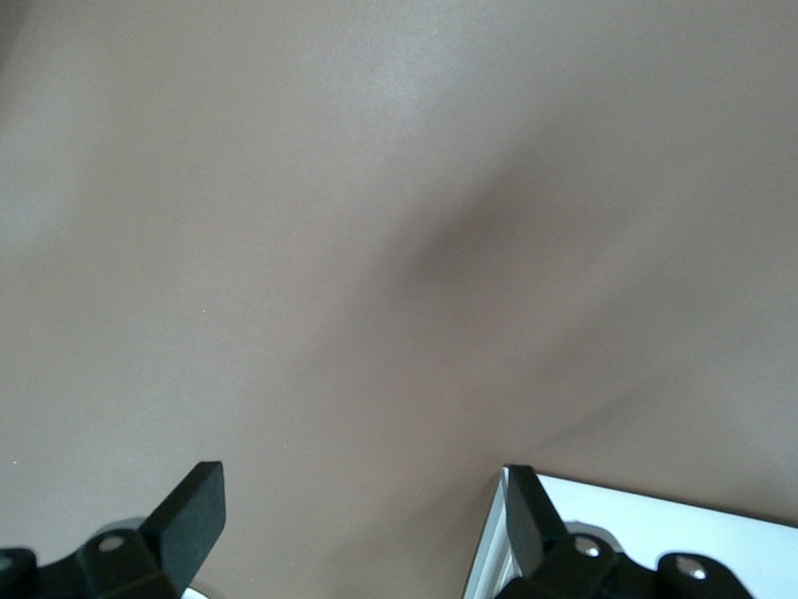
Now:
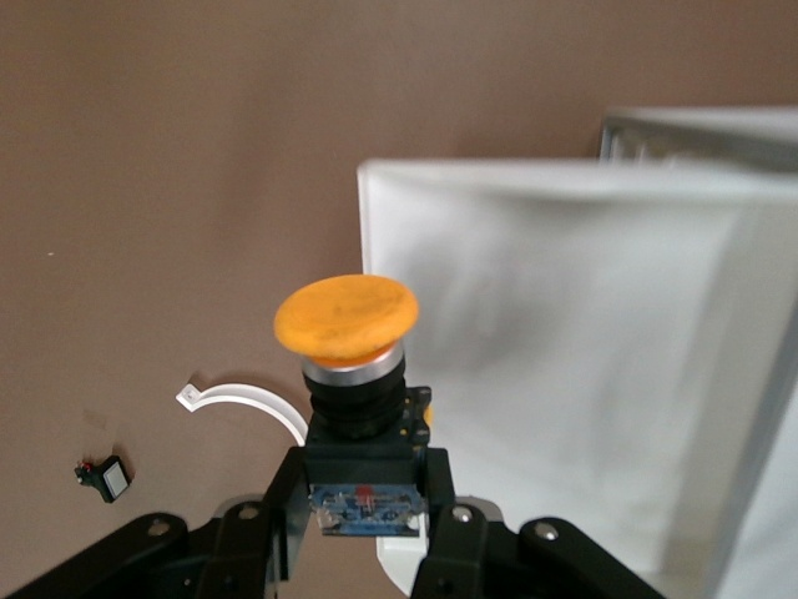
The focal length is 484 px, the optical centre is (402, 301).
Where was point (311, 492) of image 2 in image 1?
on the gripper
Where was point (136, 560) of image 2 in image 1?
on the gripper
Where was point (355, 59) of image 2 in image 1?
[314, 392]
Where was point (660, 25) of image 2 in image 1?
[554, 420]
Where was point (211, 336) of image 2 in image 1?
hidden
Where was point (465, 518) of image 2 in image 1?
on the gripper
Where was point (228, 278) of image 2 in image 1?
hidden
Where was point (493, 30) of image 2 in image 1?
[427, 397]
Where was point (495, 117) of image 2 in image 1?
[421, 450]
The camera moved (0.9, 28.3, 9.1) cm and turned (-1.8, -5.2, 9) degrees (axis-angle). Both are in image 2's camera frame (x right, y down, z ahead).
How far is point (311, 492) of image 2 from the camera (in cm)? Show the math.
Match in image 1: it moves with the camera, so can't triangulate
Depth ≈ 14.8 cm
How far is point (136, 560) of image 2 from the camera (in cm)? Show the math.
Match in image 1: it moves with the camera, so can't triangulate
Depth ≈ 10.0 cm
